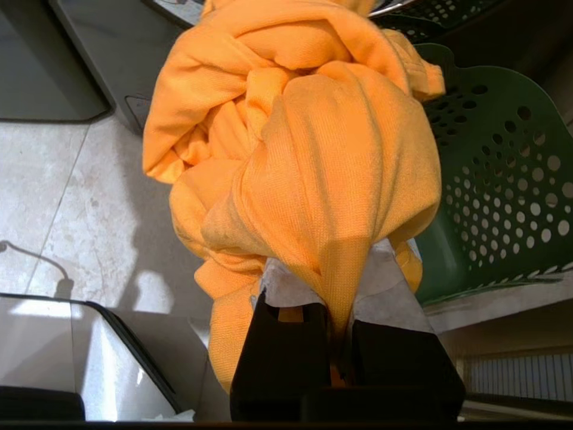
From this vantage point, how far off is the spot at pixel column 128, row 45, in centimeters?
53.5 cm from the camera.
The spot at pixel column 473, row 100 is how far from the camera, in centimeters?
52.8 cm or so.
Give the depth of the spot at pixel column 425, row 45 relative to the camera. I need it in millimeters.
Close to 434 mm.
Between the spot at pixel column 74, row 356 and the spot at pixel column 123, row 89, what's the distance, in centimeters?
Looks like 41.4 cm.
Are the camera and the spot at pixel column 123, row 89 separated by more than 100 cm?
No.
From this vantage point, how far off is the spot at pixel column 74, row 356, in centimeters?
I'd estimate 41.5 cm.
